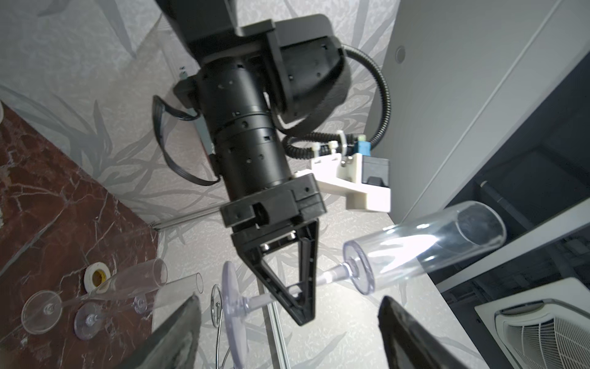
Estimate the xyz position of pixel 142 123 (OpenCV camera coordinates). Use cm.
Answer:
(-41.3, -16.6, 59.0)

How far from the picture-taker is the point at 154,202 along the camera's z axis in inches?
31.93

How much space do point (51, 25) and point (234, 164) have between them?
1.846 ft

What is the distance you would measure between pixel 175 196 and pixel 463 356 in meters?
1.077

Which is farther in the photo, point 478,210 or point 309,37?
point 478,210

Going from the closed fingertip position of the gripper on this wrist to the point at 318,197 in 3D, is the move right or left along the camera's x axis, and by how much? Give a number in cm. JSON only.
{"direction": "right", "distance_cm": 2.2}

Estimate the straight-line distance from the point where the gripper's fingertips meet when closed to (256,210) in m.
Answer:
0.064

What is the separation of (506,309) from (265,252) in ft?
7.940

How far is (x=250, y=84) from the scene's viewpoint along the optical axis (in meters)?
0.168

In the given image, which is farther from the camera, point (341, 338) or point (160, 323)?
point (160, 323)

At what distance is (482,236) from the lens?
0.186m

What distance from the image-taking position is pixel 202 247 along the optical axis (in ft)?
2.791

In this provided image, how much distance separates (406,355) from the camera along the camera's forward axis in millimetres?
73

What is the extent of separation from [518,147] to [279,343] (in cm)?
202.6

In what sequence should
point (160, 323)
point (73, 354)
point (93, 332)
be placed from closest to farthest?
1. point (73, 354)
2. point (93, 332)
3. point (160, 323)

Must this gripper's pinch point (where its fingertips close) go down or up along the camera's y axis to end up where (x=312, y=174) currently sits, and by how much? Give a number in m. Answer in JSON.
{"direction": "up", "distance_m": 0.057}

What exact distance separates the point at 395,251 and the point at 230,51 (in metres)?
0.200

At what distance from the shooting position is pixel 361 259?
169mm

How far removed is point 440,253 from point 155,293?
55.9 centimetres

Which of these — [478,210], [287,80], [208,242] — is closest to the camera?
[287,80]

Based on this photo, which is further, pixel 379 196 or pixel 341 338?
pixel 341 338

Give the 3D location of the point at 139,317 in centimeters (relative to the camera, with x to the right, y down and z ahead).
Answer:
(-44.4, 36.9, 62.2)

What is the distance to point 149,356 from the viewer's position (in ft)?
0.204

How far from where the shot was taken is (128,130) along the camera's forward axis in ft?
1.946

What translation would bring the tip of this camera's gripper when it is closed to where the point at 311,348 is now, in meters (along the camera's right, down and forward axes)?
(0.078, 0.424, 0.551)

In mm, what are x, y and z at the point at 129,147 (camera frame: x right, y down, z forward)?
(-476, -109, 626)

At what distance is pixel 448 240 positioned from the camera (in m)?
0.180
